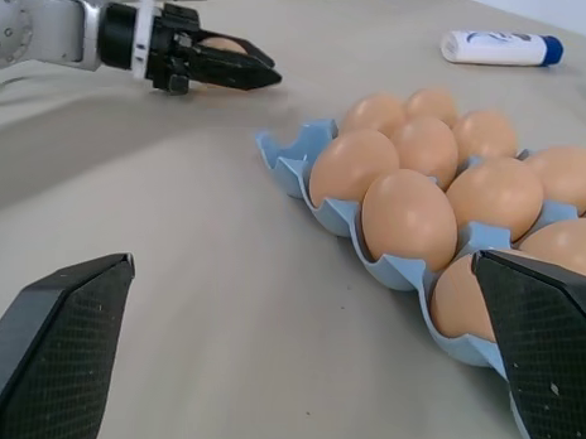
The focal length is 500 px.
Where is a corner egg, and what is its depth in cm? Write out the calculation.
Position in the image: (499, 192)
Edges: (453, 183), (541, 206)
Size in the image = sqrt((541 - 453)^2 + (206 - 183)^2) = 91 px
Physical size: about 4.2 cm
Depth = focal length * physical size / size in the image = 500 * 4.2 / 91 = 23.1 cm
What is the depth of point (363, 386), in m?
0.20
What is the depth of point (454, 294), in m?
0.20
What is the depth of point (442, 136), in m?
0.27
